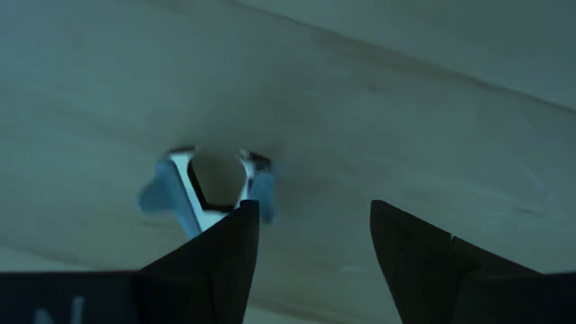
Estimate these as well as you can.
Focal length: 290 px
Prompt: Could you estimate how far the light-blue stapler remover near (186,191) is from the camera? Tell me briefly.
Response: Around 121 millimeters.

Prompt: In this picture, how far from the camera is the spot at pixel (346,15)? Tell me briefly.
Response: Maybe 125 millimeters.

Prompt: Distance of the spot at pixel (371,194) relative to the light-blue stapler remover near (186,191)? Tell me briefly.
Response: Roughly 85 millimeters in a straight line.

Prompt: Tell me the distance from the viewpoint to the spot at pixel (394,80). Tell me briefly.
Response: Estimated at 131 millimeters.

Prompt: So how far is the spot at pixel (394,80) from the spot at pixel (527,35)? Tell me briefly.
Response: Best guess: 62 millimeters.

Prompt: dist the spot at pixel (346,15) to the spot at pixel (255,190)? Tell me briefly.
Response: Approximately 86 millimeters.

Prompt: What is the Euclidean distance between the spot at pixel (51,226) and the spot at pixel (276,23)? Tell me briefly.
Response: About 144 millimeters apart.

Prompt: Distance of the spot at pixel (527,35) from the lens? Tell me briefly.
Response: 128 millimeters, roughly.

